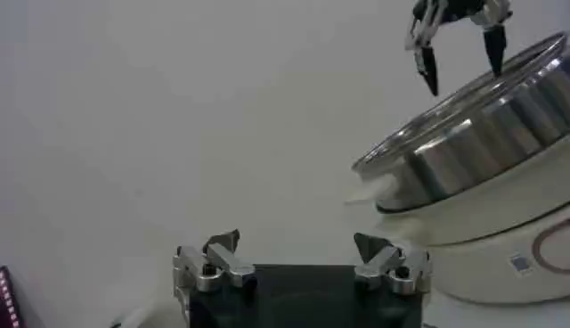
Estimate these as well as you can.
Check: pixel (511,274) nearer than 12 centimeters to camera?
Nope

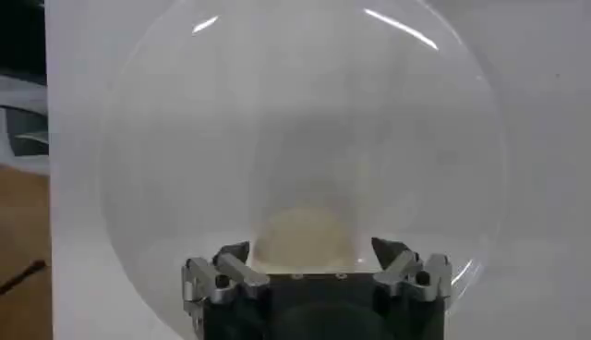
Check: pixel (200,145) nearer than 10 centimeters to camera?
Nope

